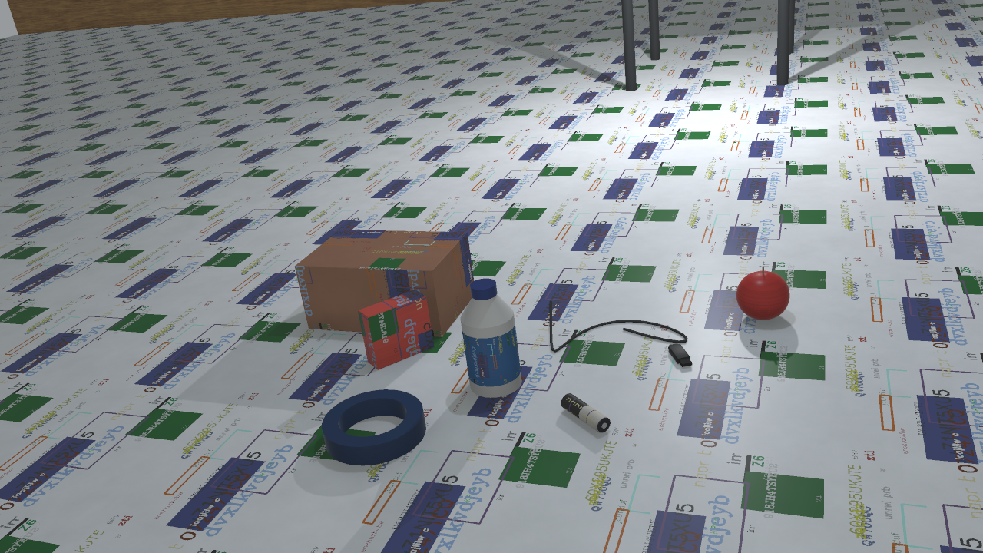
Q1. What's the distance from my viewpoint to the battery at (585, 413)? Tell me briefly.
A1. 0.95 m from the camera.

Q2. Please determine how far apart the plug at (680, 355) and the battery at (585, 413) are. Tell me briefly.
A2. 0.17 m

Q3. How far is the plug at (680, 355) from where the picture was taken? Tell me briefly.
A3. About 1.06 m from the camera.

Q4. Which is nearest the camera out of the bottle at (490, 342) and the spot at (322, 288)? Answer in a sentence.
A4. The bottle at (490, 342) is in front.

